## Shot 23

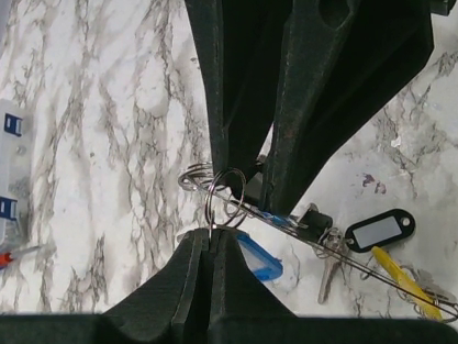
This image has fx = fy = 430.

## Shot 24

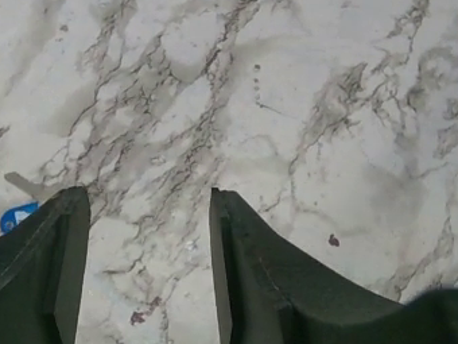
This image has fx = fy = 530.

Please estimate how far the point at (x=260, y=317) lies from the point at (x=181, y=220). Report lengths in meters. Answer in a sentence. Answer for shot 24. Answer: Taking depth into account, the point at (x=260, y=317) and the point at (x=181, y=220) are 0.300 meters apart.
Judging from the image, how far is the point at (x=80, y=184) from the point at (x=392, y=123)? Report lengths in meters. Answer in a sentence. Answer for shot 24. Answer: Going straight from the point at (x=80, y=184) to the point at (x=392, y=123) covers 0.261 meters.
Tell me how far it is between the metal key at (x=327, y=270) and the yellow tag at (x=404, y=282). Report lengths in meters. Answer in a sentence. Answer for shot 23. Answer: The segment joining the metal key at (x=327, y=270) and the yellow tag at (x=404, y=282) has a length of 0.057 meters.
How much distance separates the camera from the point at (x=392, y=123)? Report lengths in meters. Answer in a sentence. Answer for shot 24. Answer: The range from the camera to the point at (x=392, y=123) is 0.455 meters.
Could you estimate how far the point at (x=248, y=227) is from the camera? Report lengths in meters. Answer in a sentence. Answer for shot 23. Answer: The photo places the point at (x=248, y=227) at a depth of 0.364 meters.
